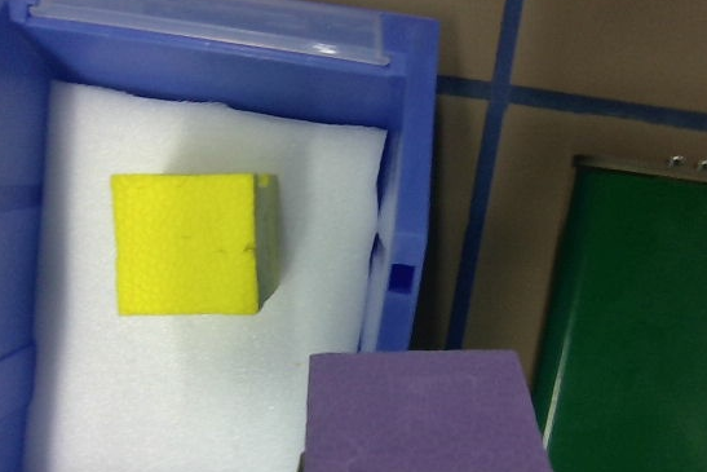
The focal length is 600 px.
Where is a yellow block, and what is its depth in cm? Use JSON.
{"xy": [195, 234], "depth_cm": 24.8}
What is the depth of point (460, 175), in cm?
33.8
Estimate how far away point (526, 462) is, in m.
0.128
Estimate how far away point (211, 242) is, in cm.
24.9
